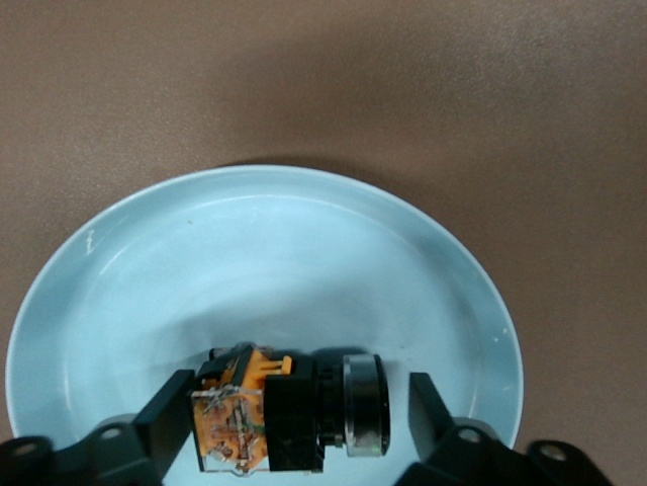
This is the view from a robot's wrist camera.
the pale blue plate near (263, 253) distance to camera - 13.9 cm
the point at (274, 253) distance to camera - 13.9 cm
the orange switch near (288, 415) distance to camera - 12.9 cm
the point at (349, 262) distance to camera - 14.1 cm
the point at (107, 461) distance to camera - 9.4 cm
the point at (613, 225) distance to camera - 14.7 cm
